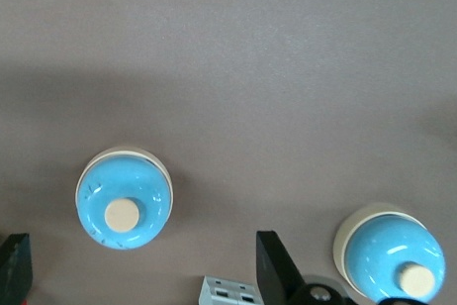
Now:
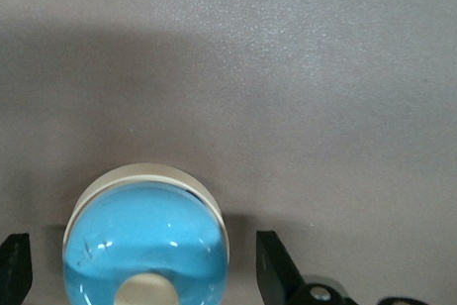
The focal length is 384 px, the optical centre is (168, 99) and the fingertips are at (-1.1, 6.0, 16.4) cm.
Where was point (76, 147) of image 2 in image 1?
[82, 137]
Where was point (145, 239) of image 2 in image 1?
[121, 182]
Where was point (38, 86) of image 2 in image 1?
[59, 102]
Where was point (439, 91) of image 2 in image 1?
[294, 98]
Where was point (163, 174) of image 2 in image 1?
[133, 151]
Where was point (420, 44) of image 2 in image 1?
[280, 71]
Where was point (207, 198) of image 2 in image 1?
[158, 164]
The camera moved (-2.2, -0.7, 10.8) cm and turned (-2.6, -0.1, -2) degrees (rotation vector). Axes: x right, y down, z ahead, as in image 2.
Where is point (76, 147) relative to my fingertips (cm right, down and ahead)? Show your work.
Match in image 1: (82, 137)
Lens distortion: small
Corrected for the turn = (82, 137) rotated by (2.6, 0.1, 2) degrees = (82, 116)
Parallax in y = 116 − 147 = -31 px
Pixels from centre = 116 − 99 = 17 px
Depth = (focal length × move down − pixels from centre × move ahead) / parallax = (384 × (-0.7) − 17 × 10.8) / (-31) = (-268.8 − 183.6) / (-31) = -452.4 / (-31) = 14.6 cm
Right of the camera = (x − centre x) × depth / focal length = (76 − 168) × 14.6 / 384 = -3.5 cm
Down from the camera = (y − centre y) × depth / focal length = (147 − 99) × 14.6 / 384 = 1.8 cm
Offset = (right, down, depth) − fingertips = (-3.5, 1.8, 14.6) − (-1.1, 6.0, 16.4) = (-2.4, -4.2, -1.8) cm
Between the fingers? no
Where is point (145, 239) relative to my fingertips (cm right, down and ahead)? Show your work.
Match in image 1: (121, 182)
Lens distortion: small
Corrected for the turn = (121, 182) rotated by (2.6, 0.1, 2) degrees = (120, 162)
Parallax in y = 162 − 239 = -77 px
Pixels from centre = 162 − 99 = 63 px
Depth = (focal length × move down − pixels from centre × move ahead) / parallax = (384 × (-0.7) − 63 × 10.8) / (-77) = (-268.8 − 680.4) / (-77) = -949.2 / (-77) = 12.3 cm
Right of the camera = (x − centre x) × depth / focal length = (145 − 168) × 12.3 / 384 = -0.7 cm
Down from the camera = (y − centre y) × depth / focal length = (239 − 99) × 12.3 / 384 = 4.5 cm
Offset = (right, down, depth) − fingertips = (-0.7, 4.5, 12.3) − (-1.1, 6.0, 16.4) = (0.4, -1.5, -4.1) cm
Between the fingers? no
